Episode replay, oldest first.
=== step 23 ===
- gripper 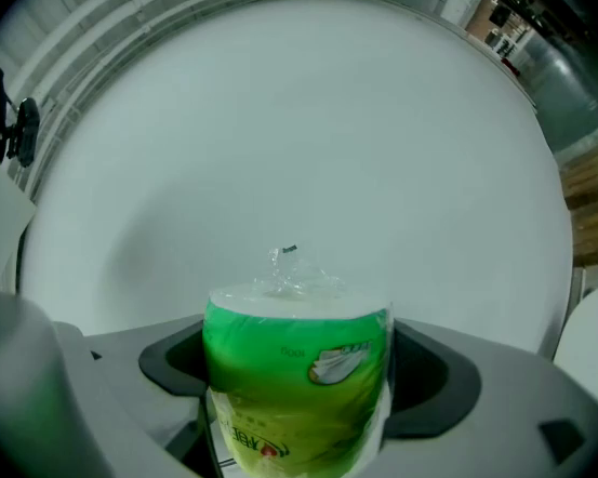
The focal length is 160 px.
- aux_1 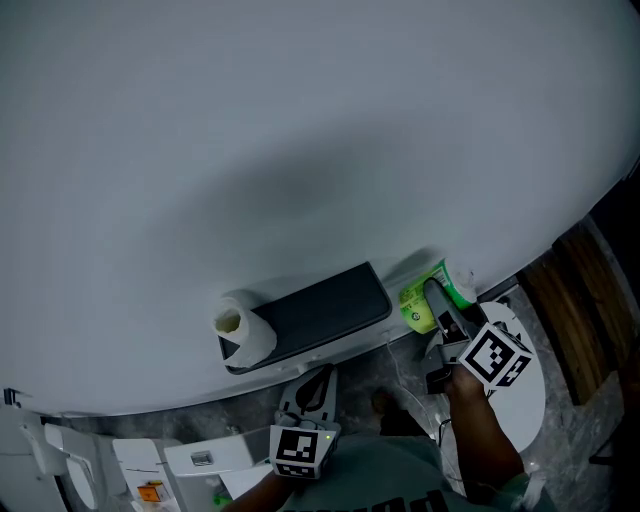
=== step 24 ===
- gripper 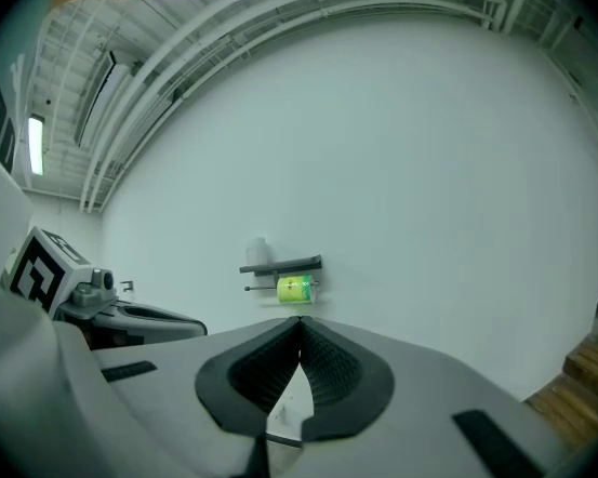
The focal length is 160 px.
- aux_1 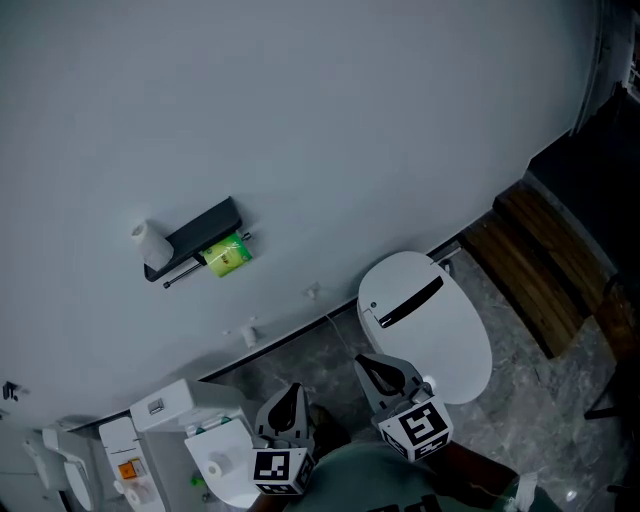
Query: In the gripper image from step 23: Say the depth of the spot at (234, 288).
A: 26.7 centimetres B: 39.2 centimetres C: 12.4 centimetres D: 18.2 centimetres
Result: D
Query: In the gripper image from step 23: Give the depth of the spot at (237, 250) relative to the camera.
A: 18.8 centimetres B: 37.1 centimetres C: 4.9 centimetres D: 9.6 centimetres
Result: A
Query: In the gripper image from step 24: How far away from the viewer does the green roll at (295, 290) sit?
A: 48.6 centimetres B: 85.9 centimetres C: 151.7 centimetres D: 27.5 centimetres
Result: A
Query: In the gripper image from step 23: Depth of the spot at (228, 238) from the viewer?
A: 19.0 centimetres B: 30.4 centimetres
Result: A
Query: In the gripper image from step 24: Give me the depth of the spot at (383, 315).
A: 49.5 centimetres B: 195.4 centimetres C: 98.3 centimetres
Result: A
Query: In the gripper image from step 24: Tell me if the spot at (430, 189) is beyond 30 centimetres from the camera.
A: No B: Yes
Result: B
